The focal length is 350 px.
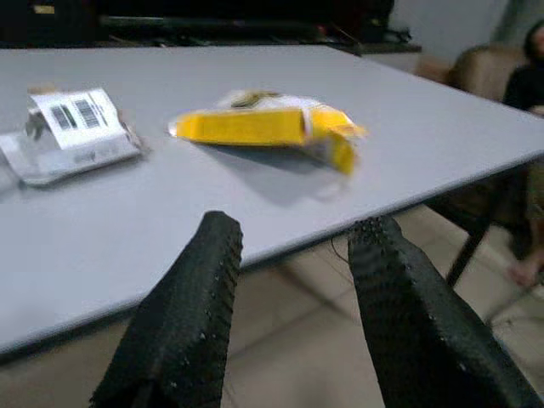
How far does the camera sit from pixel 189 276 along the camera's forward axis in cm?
6.9

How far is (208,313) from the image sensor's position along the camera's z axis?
6.3 centimetres

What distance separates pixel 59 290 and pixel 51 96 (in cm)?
18.0

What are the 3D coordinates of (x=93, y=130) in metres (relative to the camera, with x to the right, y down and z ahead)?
(-0.155, -0.061, 0.300)

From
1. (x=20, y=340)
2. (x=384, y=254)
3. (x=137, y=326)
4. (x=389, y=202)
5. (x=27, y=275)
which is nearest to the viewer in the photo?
(x=137, y=326)

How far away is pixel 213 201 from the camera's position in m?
0.30

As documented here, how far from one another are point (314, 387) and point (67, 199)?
2.612ft

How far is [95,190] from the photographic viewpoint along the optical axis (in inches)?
11.70

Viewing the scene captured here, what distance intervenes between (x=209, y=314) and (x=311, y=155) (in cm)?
33.6

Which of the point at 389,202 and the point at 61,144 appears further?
the point at 389,202

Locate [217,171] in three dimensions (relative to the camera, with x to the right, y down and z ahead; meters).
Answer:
(-0.053, -0.029, 0.345)

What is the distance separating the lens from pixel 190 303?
63mm

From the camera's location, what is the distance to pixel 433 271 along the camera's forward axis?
0.07m

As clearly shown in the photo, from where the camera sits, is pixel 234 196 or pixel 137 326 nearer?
pixel 137 326

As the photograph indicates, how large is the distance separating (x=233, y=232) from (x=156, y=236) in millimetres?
183

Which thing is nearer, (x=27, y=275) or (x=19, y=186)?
(x=27, y=275)

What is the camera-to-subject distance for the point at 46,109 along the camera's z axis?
29.2cm

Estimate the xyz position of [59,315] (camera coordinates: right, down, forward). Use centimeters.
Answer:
(-12.1, 6.6, 19.7)

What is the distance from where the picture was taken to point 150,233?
0.26 m

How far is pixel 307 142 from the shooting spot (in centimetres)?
30.6

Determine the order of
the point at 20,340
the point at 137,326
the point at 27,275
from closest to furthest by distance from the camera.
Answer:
1. the point at 137,326
2. the point at 20,340
3. the point at 27,275

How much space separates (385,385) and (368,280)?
24 mm

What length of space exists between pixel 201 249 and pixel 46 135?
294 millimetres
